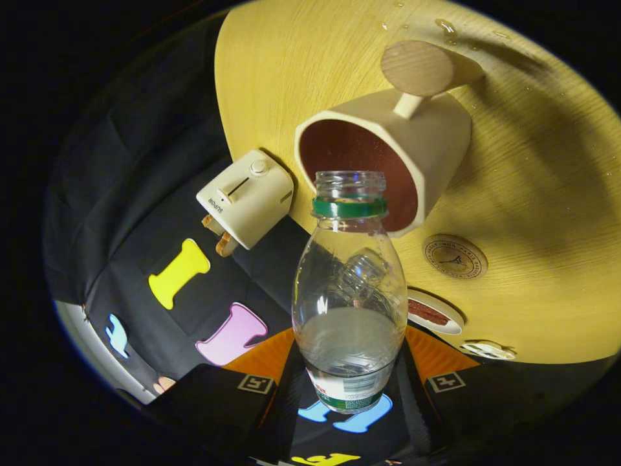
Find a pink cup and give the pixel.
no pink cup visible
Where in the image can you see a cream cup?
(387, 162)
